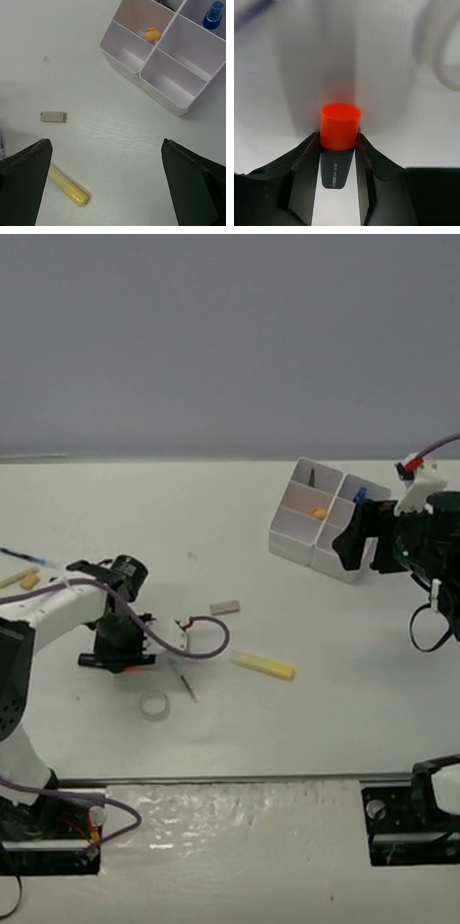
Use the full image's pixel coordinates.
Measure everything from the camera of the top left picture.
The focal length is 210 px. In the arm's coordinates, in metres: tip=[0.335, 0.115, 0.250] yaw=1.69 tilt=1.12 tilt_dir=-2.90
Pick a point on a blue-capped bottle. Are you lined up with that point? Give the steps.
Blue-capped bottle: pixel (213, 15)
Spot straight below the gripper: (142, 158)
Gap right in the image ≈ 0.115 m
Gap up in the image ≈ 0.181 m
Image right, in the arm's axes = (cos(yaw), sin(yaw)) = (cos(1.69), sin(1.69)) = (-0.119, 0.993)
Image up, in the arm's axes = (-sin(yaw), cos(yaw)) = (-0.993, -0.119)
Move = gap right * image right + gap up * image up = 0.115 * (-0.119, 0.993) + 0.181 * (-0.993, -0.119) = (-0.193, 0.093) m
New position = tip + move = (0.335, 0.115) + (-0.193, 0.093) = (0.142, 0.208) m
Length of the move = sqrt((-0.193)^2 + 0.093^2) = 0.214 m
Lined up (within 0.02 m)? 0.214 >= 0.02, so no
